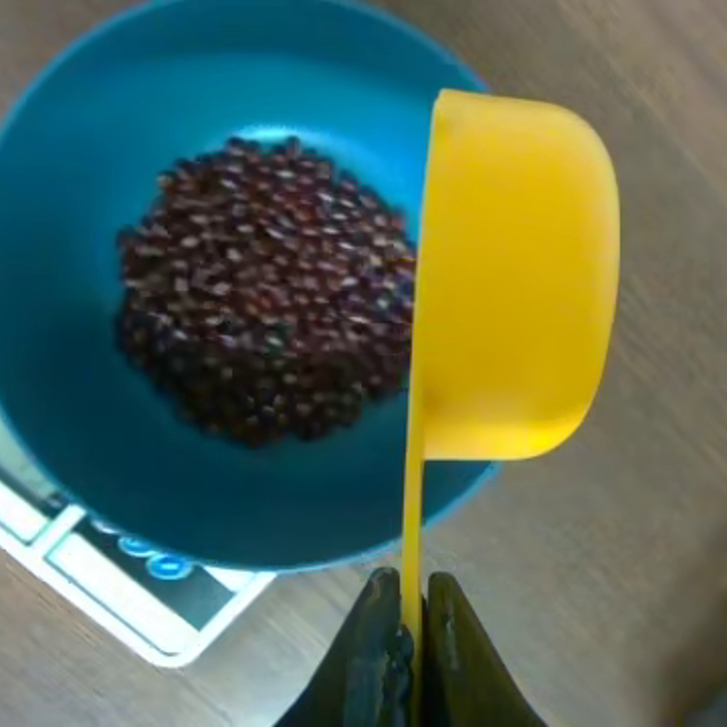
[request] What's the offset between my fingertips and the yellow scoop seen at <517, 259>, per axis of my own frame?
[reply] Right 15 millimeters, up 44 millimeters, forward 25 millimeters
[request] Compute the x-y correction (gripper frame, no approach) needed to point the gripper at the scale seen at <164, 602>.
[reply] Left 106 millimeters, down 131 millimeters
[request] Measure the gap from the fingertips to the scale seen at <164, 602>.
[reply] 213 millimeters
